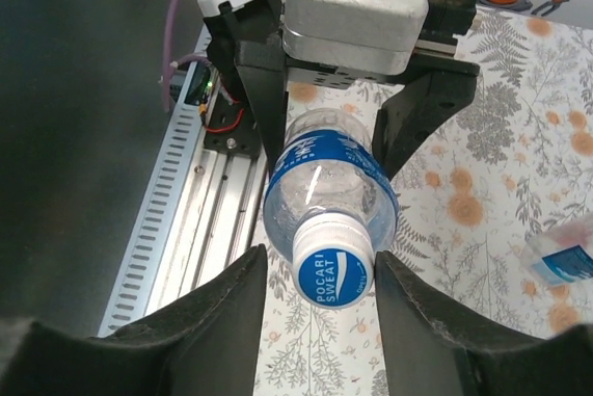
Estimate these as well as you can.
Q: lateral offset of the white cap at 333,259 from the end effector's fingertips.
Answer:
0.5 centimeters to the right, approximately.
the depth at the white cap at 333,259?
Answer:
I'd estimate 14.1 centimeters.
